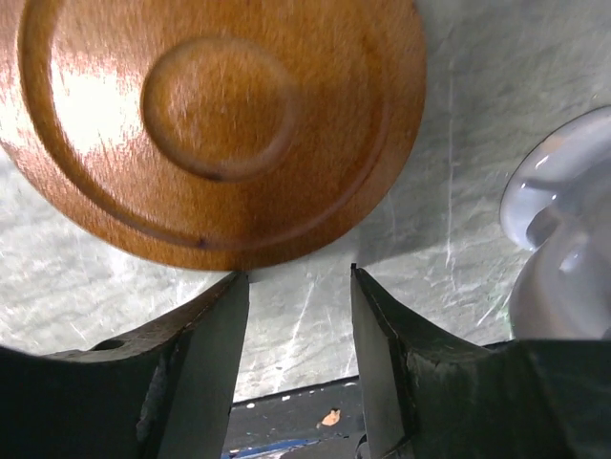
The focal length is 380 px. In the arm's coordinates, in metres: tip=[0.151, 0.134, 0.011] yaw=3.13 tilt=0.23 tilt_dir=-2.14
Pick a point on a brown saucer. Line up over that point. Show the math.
Brown saucer: pixel (211, 134)
Spot straight below the gripper: (298, 267)
Error right in the picture ≈ -0.024 m
Error up in the picture ≈ 0.062 m
Picture right, in the arm's axes = (cos(yaw), sin(yaw)) = (cos(3.13), sin(3.13)) = (-1.000, 0.012)
Picture up, in the arm's axes = (-sin(yaw), cos(yaw)) = (-0.012, -1.000)
Move = error right × picture right + error up × picture up = -0.024 × (-1.000, 0.012) + 0.062 × (-0.012, -1.000) = (0.023, -0.062) m
Goal = tip + move = (0.151, 0.134) + (0.023, -0.062) = (0.174, 0.072) m
Length of the move = √(0.023² + (-0.062)²) = 0.066 m
Lined up already (within 0.02 m)? 0.066 ≥ 0.02, so no
